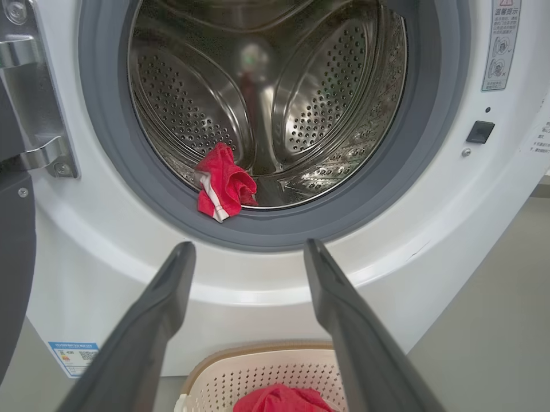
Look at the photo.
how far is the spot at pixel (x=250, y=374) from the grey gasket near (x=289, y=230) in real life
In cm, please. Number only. 25.6
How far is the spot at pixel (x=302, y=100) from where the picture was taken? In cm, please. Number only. 59.0
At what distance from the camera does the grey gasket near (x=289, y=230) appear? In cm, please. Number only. 34.3
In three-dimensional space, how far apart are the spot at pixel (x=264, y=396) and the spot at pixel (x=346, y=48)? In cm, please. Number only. 60.5
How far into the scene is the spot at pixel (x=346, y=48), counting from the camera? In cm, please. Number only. 54.5
